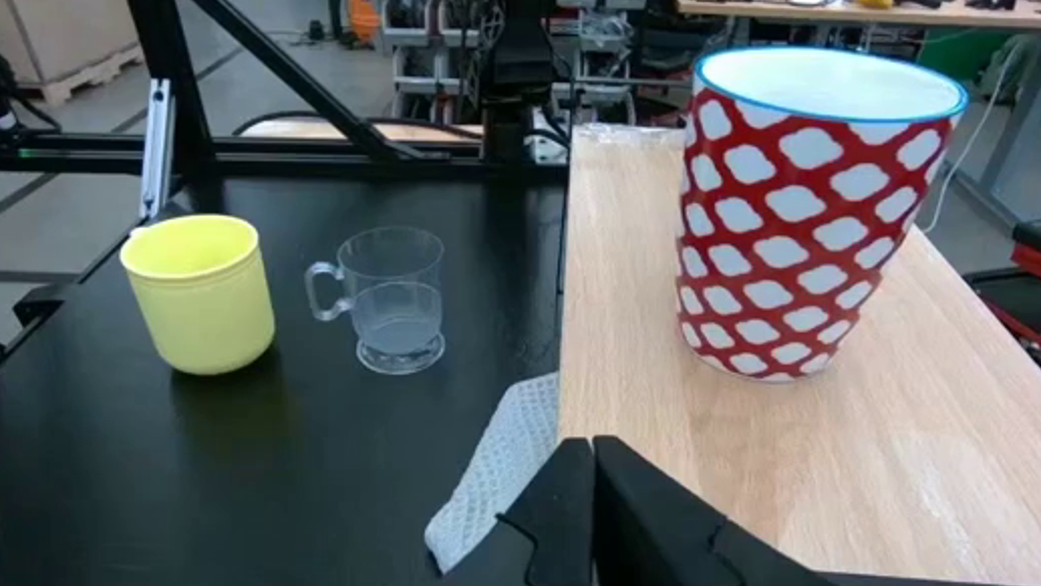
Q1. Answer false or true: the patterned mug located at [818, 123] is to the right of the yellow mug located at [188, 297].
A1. True.

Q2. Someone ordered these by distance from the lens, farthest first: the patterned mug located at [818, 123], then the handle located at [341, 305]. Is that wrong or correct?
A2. Wrong.

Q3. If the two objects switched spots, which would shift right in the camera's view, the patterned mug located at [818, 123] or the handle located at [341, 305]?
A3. The handle.

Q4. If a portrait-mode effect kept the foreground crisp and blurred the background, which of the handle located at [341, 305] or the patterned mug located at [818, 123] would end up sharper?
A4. The patterned mug.

